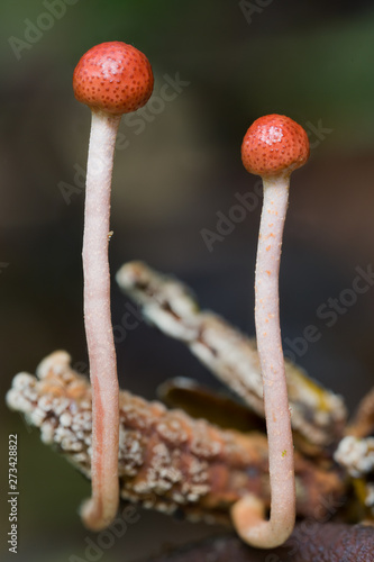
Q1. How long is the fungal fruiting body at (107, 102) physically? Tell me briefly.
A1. The object referred to as the fungal fruiting body at (107, 102) is roughly 14 mm long.

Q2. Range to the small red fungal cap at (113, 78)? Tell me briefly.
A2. The distance between the lens and the small red fungal cap at (113, 78) is 26 mm.

